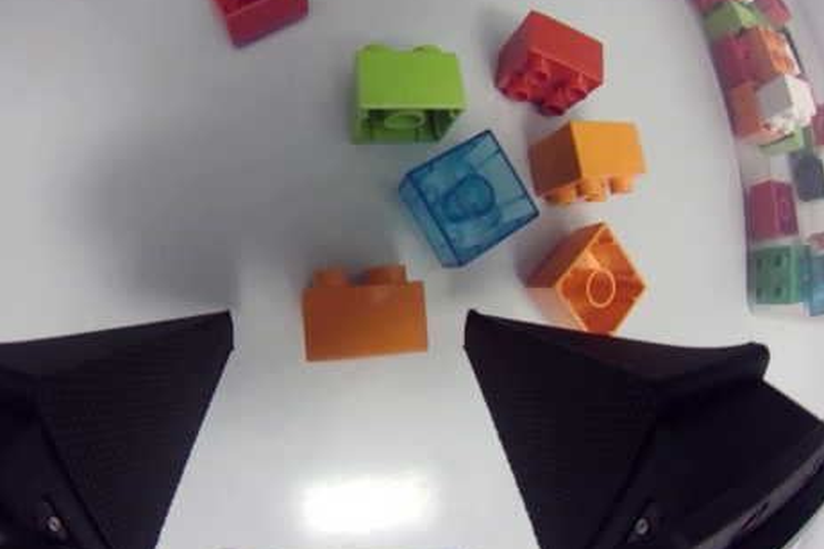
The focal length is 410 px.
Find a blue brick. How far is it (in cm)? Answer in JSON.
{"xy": [467, 199], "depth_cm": 11.8}
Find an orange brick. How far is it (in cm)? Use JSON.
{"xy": [363, 319], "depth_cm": 10.1}
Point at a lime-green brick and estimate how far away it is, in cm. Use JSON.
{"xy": [408, 79], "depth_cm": 11.2}
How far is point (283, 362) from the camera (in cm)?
12.8
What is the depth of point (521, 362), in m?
0.08
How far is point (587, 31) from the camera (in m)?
0.16
